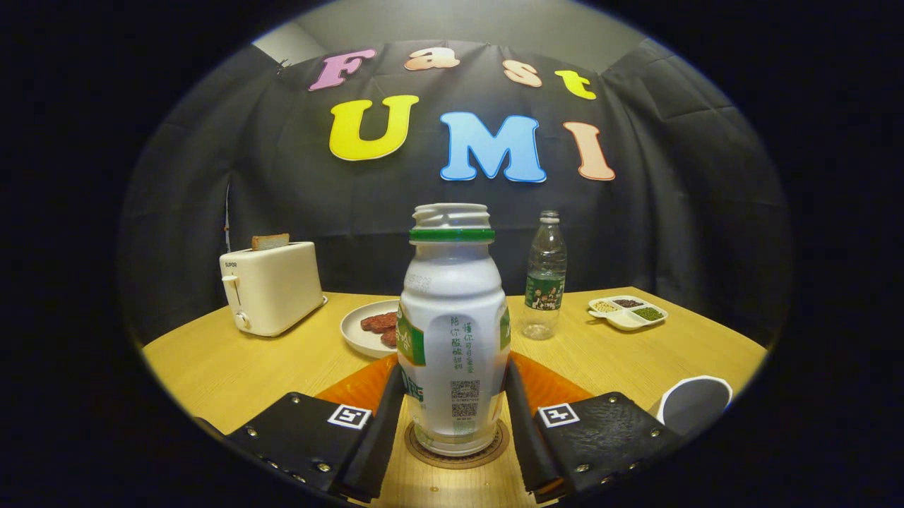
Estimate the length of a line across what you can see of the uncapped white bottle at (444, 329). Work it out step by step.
Real size: about 5.2 cm
Endpoints: (396, 328), (510, 332)
Size in pixels = sqrt((510 - 396)^2 + (332 - 328)^2) = 114 px
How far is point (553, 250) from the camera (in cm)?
32.9
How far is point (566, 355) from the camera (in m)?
0.264
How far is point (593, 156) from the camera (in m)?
0.666
